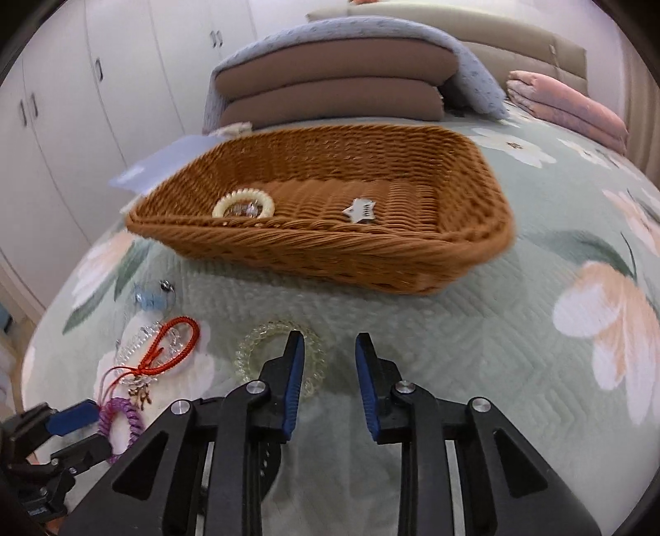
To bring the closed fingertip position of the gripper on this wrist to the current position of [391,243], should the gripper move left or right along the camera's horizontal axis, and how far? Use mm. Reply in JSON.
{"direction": "right", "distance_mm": 23}

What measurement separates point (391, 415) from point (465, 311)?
0.10 m

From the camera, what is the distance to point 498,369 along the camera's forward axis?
4.25 inches

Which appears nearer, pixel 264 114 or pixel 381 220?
pixel 381 220

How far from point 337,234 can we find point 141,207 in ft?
0.66

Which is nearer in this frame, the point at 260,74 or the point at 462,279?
the point at 462,279

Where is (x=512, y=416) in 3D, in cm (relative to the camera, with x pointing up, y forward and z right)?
(-7.2, 8.8, 9.3)

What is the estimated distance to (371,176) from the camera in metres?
0.24

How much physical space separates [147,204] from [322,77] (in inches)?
20.58

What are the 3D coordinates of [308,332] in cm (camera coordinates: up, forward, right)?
(-3.4, 14.5, -1.2)

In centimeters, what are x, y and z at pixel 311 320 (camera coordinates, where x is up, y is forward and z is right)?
(-2.8, 15.1, -1.1)

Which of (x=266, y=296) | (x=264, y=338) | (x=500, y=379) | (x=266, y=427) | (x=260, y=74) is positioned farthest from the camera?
(x=260, y=74)

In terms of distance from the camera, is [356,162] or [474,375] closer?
[474,375]

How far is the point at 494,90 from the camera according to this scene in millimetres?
395

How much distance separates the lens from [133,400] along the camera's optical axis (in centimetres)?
12.1

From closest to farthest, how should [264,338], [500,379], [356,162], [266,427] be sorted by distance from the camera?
[266,427], [500,379], [264,338], [356,162]

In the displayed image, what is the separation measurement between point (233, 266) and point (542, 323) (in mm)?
231

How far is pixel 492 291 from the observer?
0.14 metres

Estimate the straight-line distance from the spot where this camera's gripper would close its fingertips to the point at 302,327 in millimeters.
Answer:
26

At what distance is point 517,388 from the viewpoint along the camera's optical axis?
3.83 inches

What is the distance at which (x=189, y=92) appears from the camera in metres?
1.00

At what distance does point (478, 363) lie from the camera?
11.4cm

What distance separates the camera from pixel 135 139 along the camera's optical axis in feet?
2.66

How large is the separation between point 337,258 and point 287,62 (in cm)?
61.4

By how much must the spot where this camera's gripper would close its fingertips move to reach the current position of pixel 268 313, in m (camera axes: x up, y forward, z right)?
(0.011, 0.030, -0.040)

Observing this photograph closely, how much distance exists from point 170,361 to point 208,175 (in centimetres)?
21.1

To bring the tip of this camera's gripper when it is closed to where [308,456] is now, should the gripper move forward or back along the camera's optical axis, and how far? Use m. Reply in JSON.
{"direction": "back", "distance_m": 0.032}
